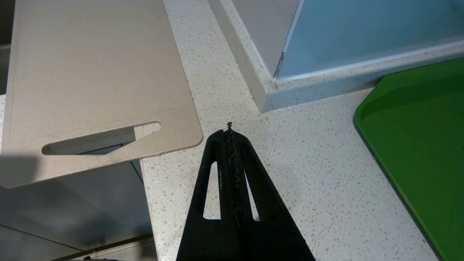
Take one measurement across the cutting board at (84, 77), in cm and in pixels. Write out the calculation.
Real size: about 24.4 cm
Edges: (6, 95), (179, 56)
Apparent size = sqrt((179 - 6)^2 + (95 - 56)^2) = 177 px
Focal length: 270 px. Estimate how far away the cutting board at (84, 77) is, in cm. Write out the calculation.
Distance from the camera = focal length * real size / apparent size = 270 * 24.4 / 177 = 37.2 cm
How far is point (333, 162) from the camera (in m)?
0.338
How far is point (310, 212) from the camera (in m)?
0.309
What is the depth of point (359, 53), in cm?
35.9
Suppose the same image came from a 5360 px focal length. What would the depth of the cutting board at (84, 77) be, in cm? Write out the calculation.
Distance from the camera = focal length * real size / apparent size = 5360 * 24.4 / 177 = 738.9 cm
